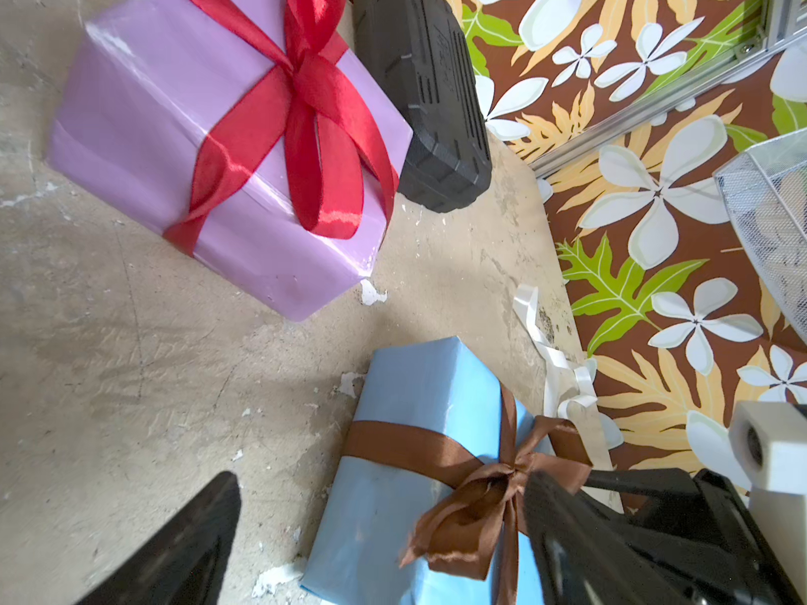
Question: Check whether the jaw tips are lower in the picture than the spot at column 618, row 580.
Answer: no

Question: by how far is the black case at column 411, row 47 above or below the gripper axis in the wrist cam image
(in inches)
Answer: 5.5 inches up

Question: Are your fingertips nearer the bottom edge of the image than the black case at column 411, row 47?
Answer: yes

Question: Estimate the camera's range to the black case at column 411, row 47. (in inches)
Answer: 11.9 inches

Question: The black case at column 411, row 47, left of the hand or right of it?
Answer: right

